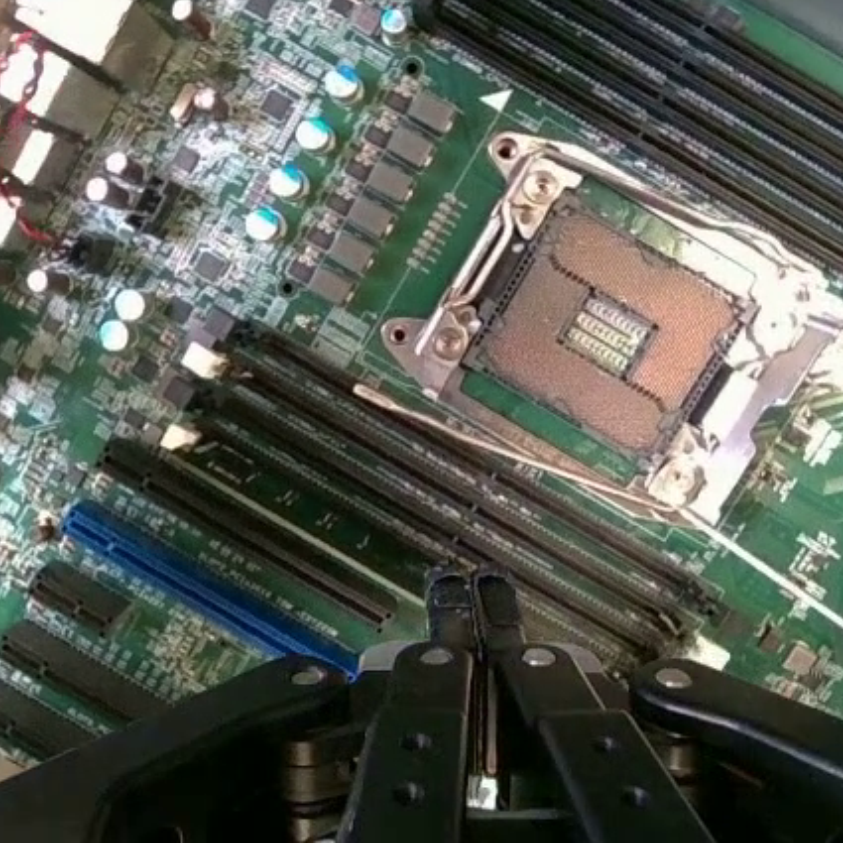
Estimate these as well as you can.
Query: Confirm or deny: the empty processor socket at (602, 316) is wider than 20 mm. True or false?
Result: true
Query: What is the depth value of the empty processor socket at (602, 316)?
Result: approximately 21 cm
